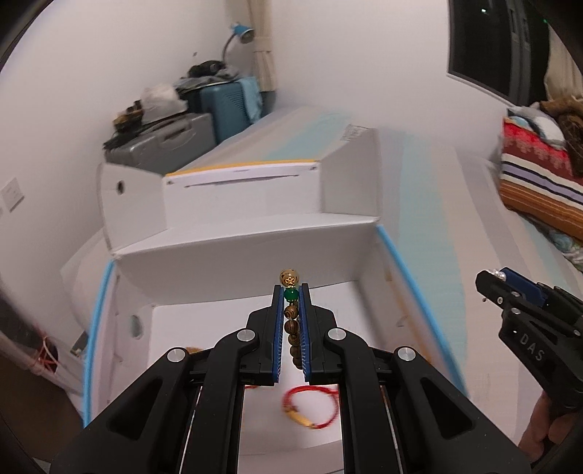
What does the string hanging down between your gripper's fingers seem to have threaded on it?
It seems to be threaded with beads, mostly brown with a green one among them.

Which object has the greater depth, the open white box at pixel column 226, row 252 or the surface at column 221, row 151?
The surface at column 221, row 151.

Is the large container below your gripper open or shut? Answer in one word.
Open

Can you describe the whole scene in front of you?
A black gripper is holding a string of beads above a large pale container with a few colourful items at the bottom. Behind it is a long, light-coloured surface, with a stack of folded striped textiles on the right and some dark bins or cases on the left. The walls are white, and there is a dark window or opening at the upper right.

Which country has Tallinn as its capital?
Estonia

